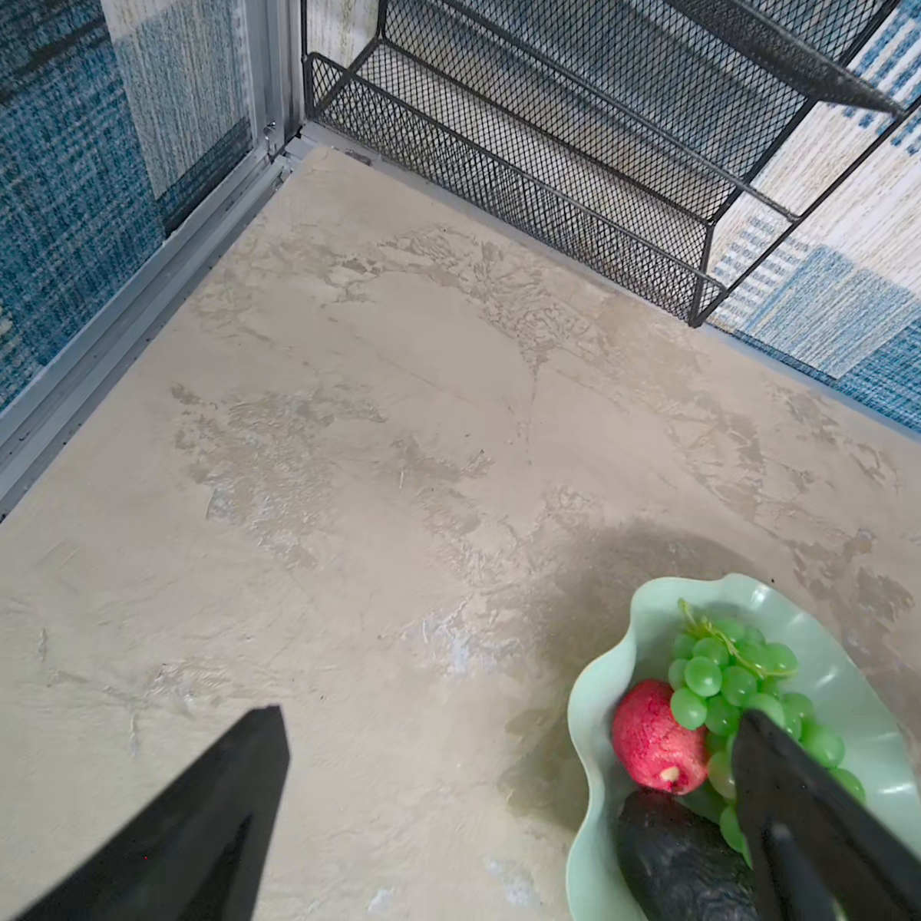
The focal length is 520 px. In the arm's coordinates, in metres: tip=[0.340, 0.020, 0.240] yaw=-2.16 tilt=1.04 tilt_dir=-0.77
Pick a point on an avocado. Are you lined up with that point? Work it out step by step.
Avocado: pixel (684, 874)
Where the gripper would land if lowered straight down: (376, 771)
Gap right in the picture ≈ 0.147 m
Gap up in the picture ≈ -0.042 m
Picture right, in the arm's axes = (cos(yaw), sin(yaw)) = (cos(-2.16), sin(-2.16)) = (-0.556, -0.831)
Picture up, in the arm's axes = (-sin(yaw), cos(yaw)) = (0.831, -0.556)
Move = gap right * picture right + gap up * picture up = 0.147 * (-0.556, -0.831) + (-0.042) * (0.831, -0.556) = (-0.117, -0.099) m
Target = tip + move = (0.340, 0.020) + (-0.117, -0.099) = (0.223, -0.079) m
Distance to move = sqrt((-0.117)^2 + (-0.099)^2) = 0.153 m
Lined up (within 0.02 m)? 0.153 >= 0.02, so no
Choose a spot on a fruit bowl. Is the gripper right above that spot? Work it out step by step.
Fruit bowl: pixel (828, 679)
Where the gripper would land if lowered straight down: (376, 771)
Gap right in the picture ≈ 0.277 m
Gap up in the picture ≈ 0.047 m
Picture right, in the arm's axes = (cos(yaw), sin(yaw)) = (cos(-2.16), sin(-2.16)) = (-0.556, -0.831)
Picture up, in the arm's axes = (-sin(yaw), cos(yaw)) = (0.831, -0.556)
Move = gap right * picture right + gap up * picture up = 0.277 * (-0.556, -0.831) + 0.047 * (0.831, -0.556) = (-0.115, -0.256) m
Target = tip + move = (0.340, 0.020) + (-0.115, -0.256) = (0.225, -0.236) m
Distance to move = sqrt((-0.115)^2 + (-0.256)^2) = 0.281 m
Lined up (within 0.02 m)? 0.281 >= 0.02, so no
